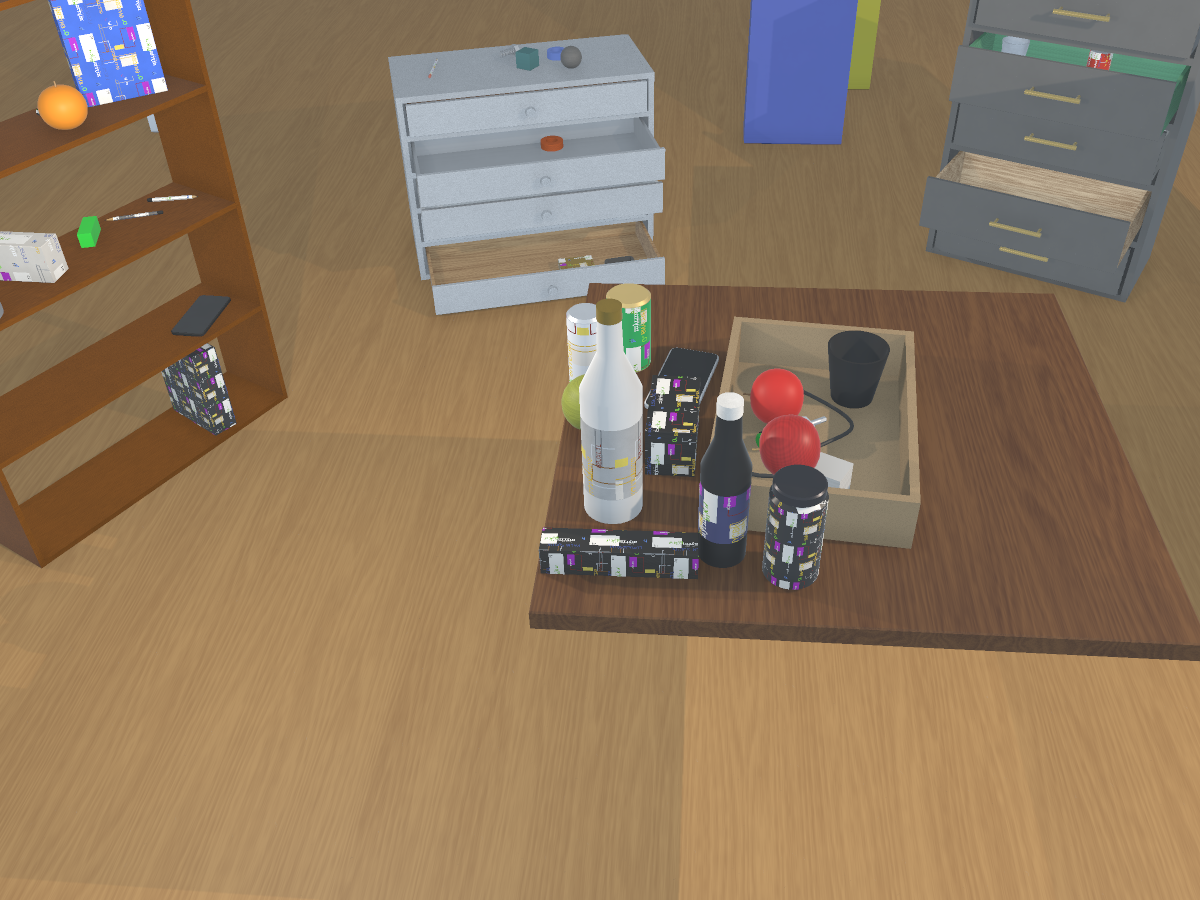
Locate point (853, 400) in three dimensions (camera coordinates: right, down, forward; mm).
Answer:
(360, -70, 1586)

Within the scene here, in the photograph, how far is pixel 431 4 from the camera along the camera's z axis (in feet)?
16.62

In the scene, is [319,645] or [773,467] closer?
[773,467]

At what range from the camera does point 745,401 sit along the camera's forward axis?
1617 mm

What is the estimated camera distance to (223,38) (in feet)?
15.66

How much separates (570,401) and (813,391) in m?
0.37

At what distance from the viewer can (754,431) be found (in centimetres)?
156.1

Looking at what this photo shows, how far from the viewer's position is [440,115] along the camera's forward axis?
9.348ft

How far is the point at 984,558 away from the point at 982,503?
10.3cm

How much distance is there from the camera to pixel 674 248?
3.25m

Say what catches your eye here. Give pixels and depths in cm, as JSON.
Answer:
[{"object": "bottle", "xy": [725, 488], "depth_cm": 127.8}, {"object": "can", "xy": [635, 322], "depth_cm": 162.3}]

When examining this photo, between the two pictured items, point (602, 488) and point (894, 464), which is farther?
point (894, 464)

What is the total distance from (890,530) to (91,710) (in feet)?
4.76

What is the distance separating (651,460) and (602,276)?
158.8 cm

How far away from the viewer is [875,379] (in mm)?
1565

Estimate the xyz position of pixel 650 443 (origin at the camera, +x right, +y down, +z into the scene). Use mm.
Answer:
(66, -9, 1464)

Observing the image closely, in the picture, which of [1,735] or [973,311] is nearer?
[973,311]

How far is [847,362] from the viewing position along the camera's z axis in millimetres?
1539
